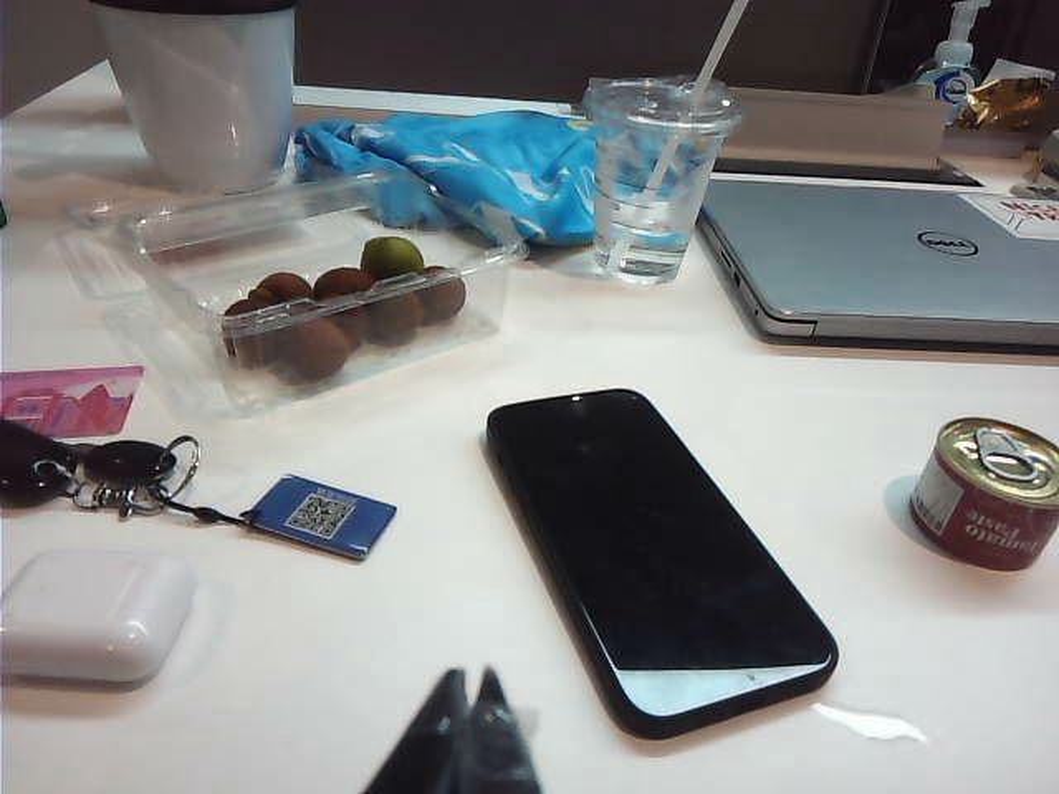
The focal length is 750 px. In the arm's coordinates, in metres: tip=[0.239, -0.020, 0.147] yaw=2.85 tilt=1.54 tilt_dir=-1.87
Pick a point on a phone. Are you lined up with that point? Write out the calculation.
Phone: pixel (659, 556)
Spot straight below the gripper: below the picture
Gap right in the picture ≈ 0.058 m
Gap up in the picture ≈ 0.148 m
Picture right, in the arm's axes = (cos(yaw), sin(yaw)) = (cos(2.85), sin(2.85)) = (-0.958, 0.287)
Picture up, in the arm's axes = (-sin(yaw), cos(yaw)) = (-0.287, -0.958)
Move = gap right × picture right + gap up × picture up = 0.058 × (-0.958, 0.287) + 0.148 × (-0.287, -0.958) = (-0.098, -0.125) m
Target = tip + move = (0.239, -0.020) + (-0.098, -0.125) = (0.141, -0.145) m
Distance to move = √((-0.098)² + (-0.125)²) = 0.159 m
Lined up (within 0.02 m)? 0.159 ≥ 0.02, so no
